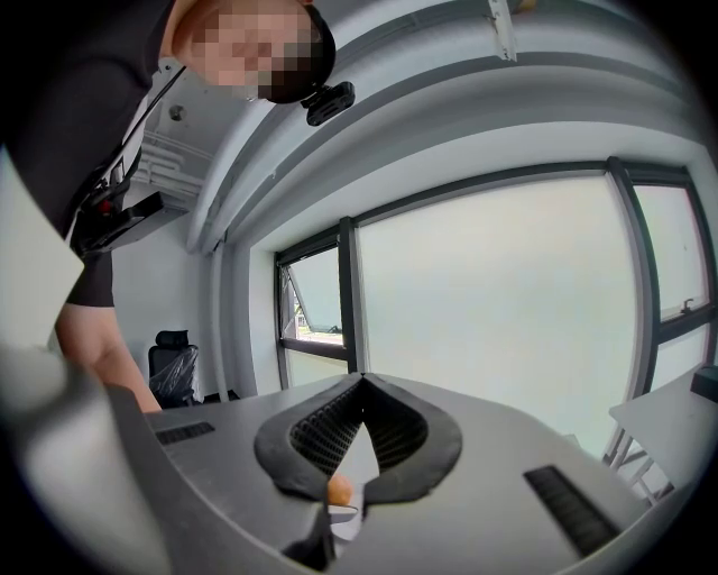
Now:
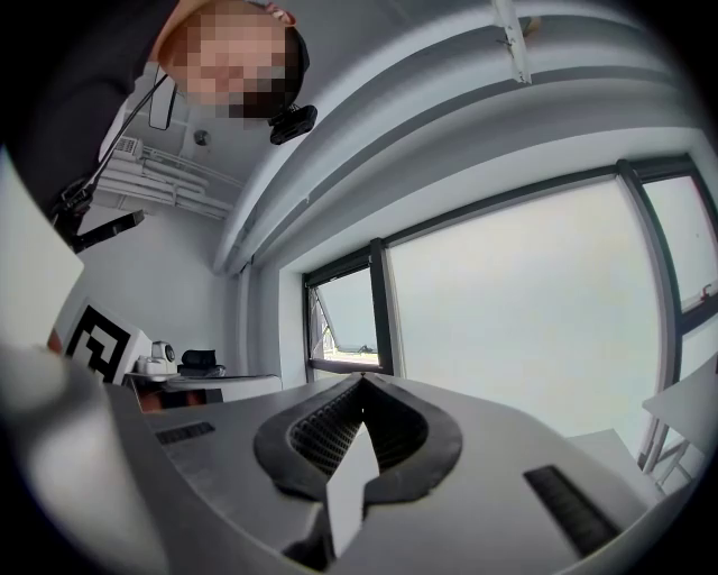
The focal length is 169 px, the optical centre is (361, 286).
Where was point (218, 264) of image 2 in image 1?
[191, 242]
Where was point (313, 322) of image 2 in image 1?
[284, 302]
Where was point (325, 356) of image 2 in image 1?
[297, 336]
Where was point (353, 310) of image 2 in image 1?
[324, 290]
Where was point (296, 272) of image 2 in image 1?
[267, 250]
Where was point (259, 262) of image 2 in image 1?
[232, 239]
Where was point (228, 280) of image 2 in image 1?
[202, 258]
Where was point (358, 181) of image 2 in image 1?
[328, 156]
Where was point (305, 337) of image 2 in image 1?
[276, 316]
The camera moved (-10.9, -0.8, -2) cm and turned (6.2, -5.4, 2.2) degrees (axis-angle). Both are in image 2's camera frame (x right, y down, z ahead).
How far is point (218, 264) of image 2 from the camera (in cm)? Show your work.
Match in image 1: (191, 242)
Lens distortion: too large to triangulate
Estimated depth ≈ 159.7 cm
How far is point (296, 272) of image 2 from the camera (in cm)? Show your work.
Match in image 1: (267, 250)
Lens distortion: too large to triangulate
Estimated depth ≈ 159.9 cm
